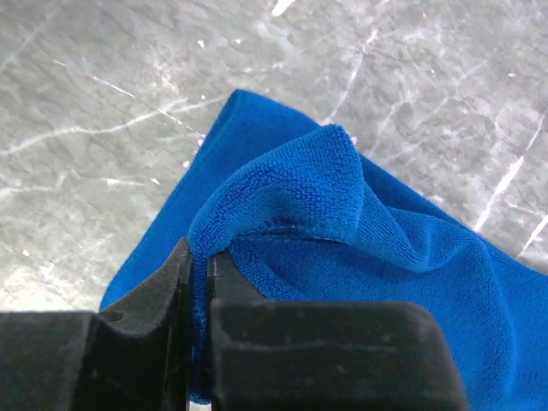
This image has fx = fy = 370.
> distance from fingertips to the blue towel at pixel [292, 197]?
~4.0 centimetres
